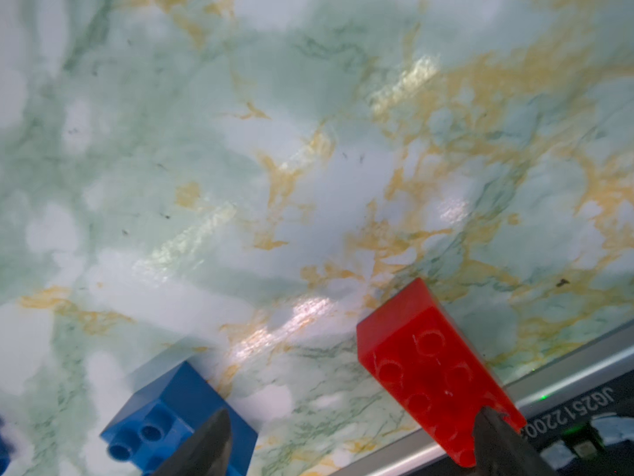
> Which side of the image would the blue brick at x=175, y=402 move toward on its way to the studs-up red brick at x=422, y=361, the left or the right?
right
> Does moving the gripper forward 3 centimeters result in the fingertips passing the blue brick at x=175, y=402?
Yes
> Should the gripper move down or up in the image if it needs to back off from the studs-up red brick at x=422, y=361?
down
